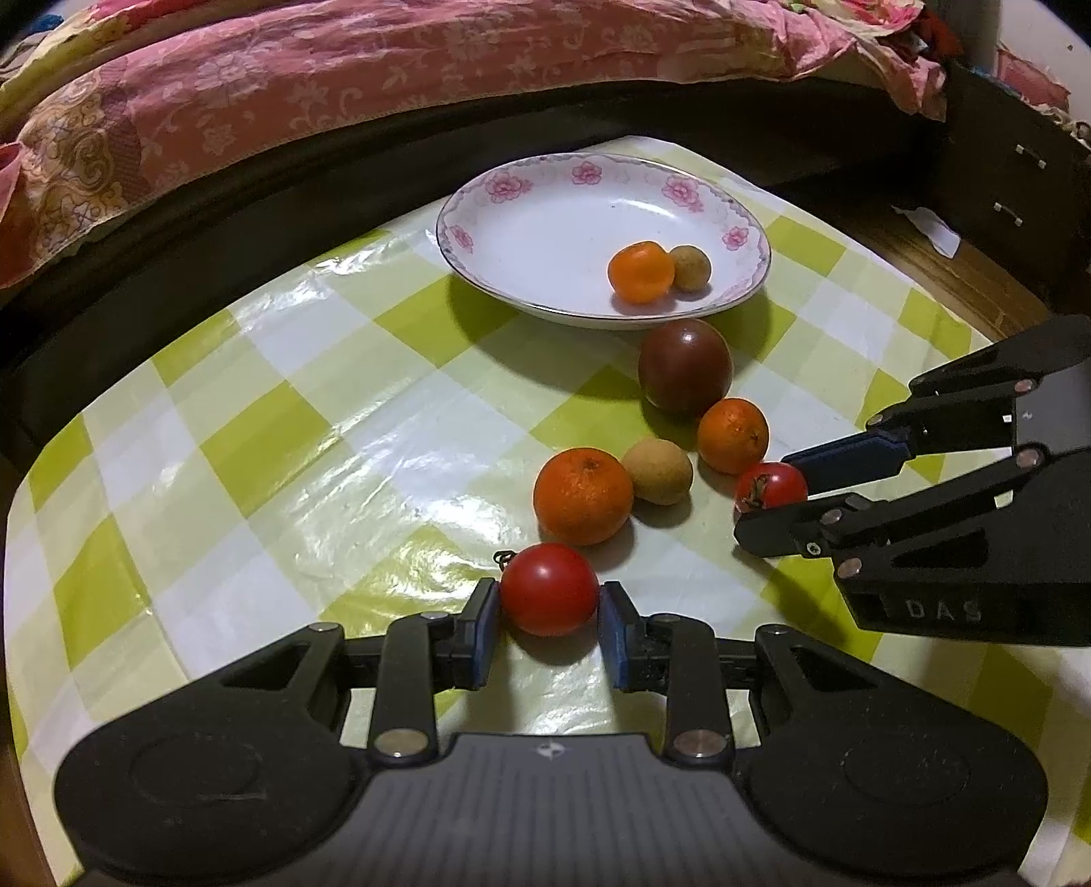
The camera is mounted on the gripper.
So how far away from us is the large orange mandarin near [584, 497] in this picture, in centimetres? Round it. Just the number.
16
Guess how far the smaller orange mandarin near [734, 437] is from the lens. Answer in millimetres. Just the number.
180
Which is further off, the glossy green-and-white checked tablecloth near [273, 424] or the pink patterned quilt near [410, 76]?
pink patterned quilt
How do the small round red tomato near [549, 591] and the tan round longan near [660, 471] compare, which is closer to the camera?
small round red tomato
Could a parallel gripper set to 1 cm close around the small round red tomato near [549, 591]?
nope
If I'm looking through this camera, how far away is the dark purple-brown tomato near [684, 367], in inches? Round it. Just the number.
7
